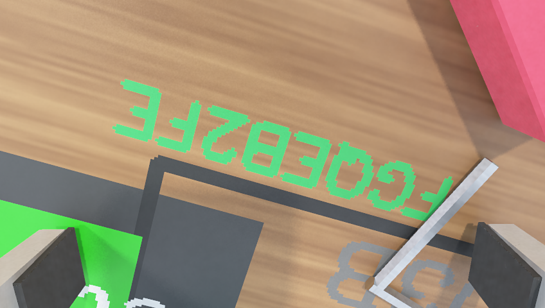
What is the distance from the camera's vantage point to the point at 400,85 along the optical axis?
0.086m

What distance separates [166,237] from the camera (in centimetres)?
9.8

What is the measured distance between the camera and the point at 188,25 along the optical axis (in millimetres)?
82

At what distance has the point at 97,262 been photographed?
0.101m

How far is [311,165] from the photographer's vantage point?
9.2 centimetres

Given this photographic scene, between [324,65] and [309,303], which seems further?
[309,303]

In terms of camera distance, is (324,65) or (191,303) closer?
(324,65)

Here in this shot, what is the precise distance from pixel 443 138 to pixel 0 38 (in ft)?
0.326

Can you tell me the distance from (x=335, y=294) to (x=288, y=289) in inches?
0.50

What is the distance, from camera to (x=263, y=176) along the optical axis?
0.093m

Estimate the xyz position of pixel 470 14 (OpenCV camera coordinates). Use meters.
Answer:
(0.038, -0.027, 0.075)

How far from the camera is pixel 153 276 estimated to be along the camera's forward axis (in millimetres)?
102

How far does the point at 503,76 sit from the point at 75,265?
10.3 cm

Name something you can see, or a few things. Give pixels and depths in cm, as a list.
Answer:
- hex key [426,235]: 9.5 cm

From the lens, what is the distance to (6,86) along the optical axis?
0.282 feet

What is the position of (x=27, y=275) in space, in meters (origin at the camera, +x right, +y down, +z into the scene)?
(-0.048, 0.024, 0.076)
